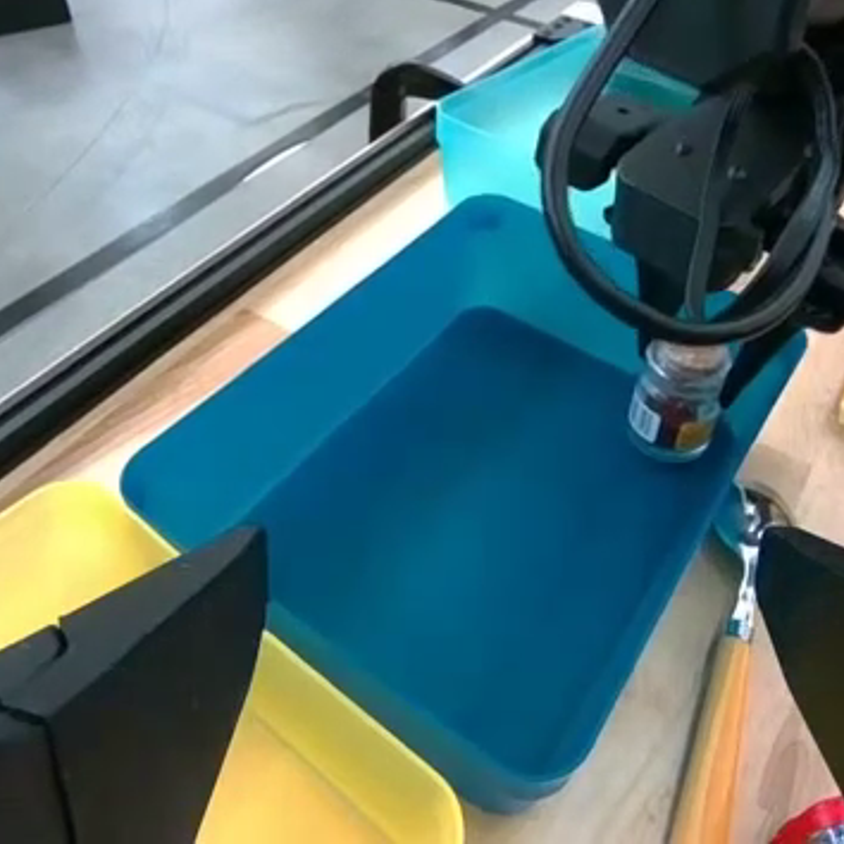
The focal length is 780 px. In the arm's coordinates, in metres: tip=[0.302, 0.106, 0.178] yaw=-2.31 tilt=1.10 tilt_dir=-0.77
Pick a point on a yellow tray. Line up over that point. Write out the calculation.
Yellow tray: pixel (325, 783)
Spot straight below the gripper: (462, 824)
Gap right in the image ≈ -0.044 m
Gap up in the image ≈ 0.032 m
Image right, in the arm's axes = (cos(yaw), sin(yaw)) = (cos(-2.31), sin(-2.31)) = (-0.674, -0.739)
Image up, in the arm's axes = (-sin(yaw), cos(yaw)) = (0.739, -0.674)
Move = gap right × image right + gap up × image up = -0.044 × (-0.674, -0.739) + 0.032 × (0.739, -0.674) = (0.053, 0.011) m
Goal = tip + move = (0.302, 0.106) + (0.053, 0.011) = (0.355, 0.117) m
Distance to move = √(0.053² + 0.011²) = 0.054 m
Lined up before moving (within 0.02 m)? 0.054 ≥ 0.02, so no
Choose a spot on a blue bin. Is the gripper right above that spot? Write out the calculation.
Blue bin: pixel (413, 442)
Spot straight below the gripper: (462, 824)
Gap right in the image ≈ -0.017 m
Gap up in the image ≈ 0.193 m
Image right, in the arm's axes = (cos(yaw), sin(yaw)) = (cos(-2.31), sin(-2.31)) = (-0.674, -0.739)
Image up, in the arm's axes = (-sin(yaw), cos(yaw)) = (0.739, -0.674)
Move = gap right × image right + gap up × image up = -0.017 × (-0.674, -0.739) + 0.193 × (0.739, -0.674) = (0.154, -0.118) m
Goal = tip + move = (0.302, 0.106) + (0.154, -0.118) = (0.456, -0.012) m
Distance to move = √(0.154² + (-0.118)²) = 0.194 m
Lined up (within 0.02 m)? 0.194 ≥ 0.02, so no
